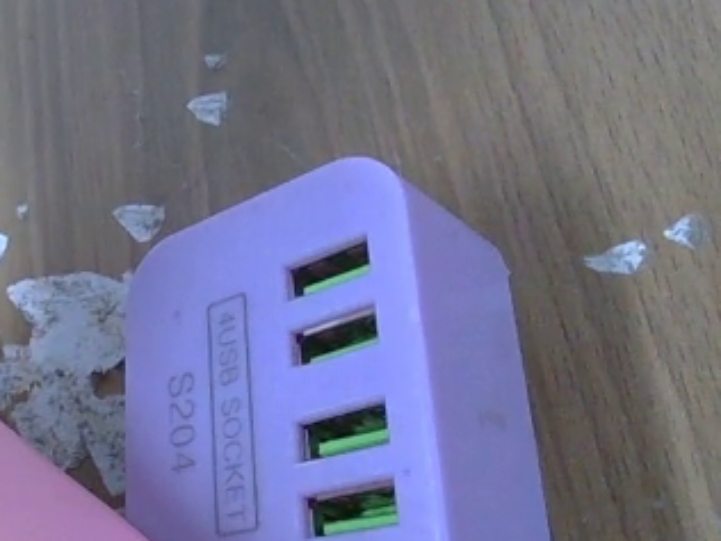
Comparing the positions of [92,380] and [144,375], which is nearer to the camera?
[144,375]

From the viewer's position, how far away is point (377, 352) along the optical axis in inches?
4.29

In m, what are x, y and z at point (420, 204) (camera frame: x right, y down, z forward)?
(0.007, -0.008, 0.118)

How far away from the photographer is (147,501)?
0.387 ft

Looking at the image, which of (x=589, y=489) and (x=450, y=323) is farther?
(x=589, y=489)

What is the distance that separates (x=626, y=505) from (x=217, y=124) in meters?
0.103

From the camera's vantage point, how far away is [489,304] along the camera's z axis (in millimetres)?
127

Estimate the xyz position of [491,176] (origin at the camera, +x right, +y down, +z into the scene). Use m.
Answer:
(0.022, -0.016, 0.163)

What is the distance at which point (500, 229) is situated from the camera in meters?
0.158

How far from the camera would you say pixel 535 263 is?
154 millimetres

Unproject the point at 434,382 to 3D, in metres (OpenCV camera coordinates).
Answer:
(0.008, 0.013, 0.105)

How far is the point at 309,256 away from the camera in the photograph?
12.0cm

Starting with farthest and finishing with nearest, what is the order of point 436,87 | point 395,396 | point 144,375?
point 436,87 → point 144,375 → point 395,396

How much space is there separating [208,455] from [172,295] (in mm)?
26

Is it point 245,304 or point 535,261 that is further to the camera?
point 535,261

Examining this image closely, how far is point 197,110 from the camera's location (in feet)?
0.600

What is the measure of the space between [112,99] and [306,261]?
90 mm

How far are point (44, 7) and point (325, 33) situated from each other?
7.0 cm

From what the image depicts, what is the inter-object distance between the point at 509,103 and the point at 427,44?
2.1 centimetres

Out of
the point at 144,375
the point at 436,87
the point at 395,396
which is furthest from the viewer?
the point at 436,87

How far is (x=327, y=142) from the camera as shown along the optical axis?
0.568 feet

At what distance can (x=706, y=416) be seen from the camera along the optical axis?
0.455 feet
